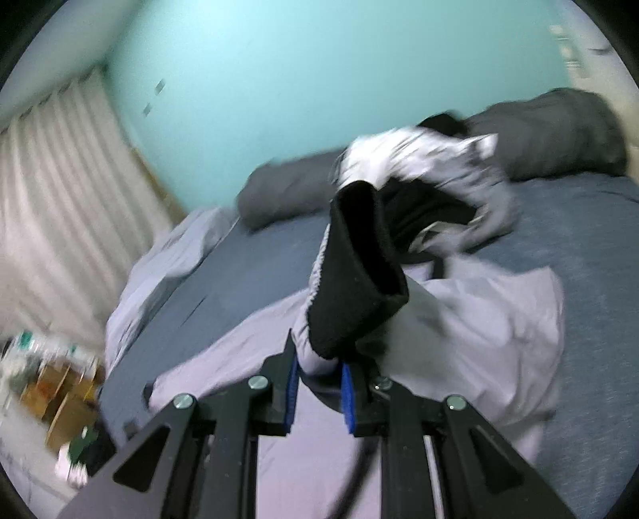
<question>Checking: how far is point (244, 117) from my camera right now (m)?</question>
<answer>1.094</answer>
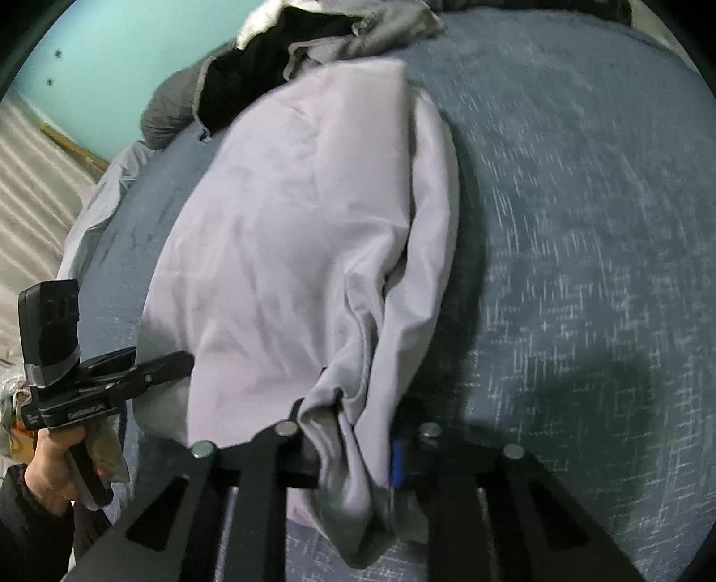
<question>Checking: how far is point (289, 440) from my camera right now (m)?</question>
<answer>0.074</answer>
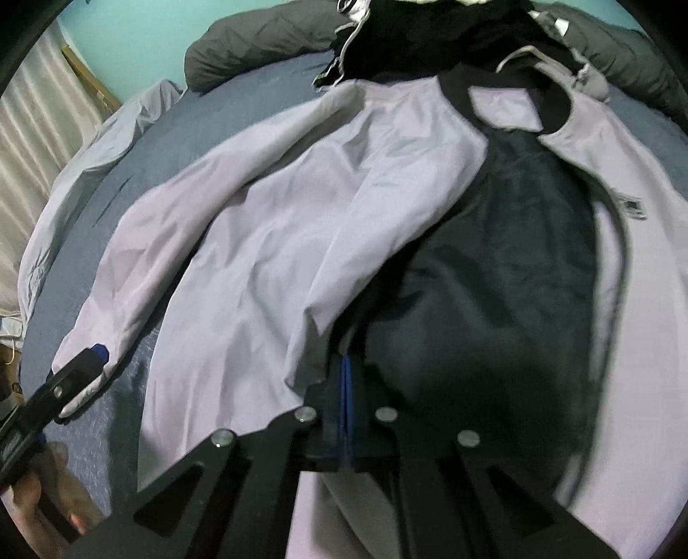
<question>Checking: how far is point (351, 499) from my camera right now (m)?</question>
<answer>0.094</answer>
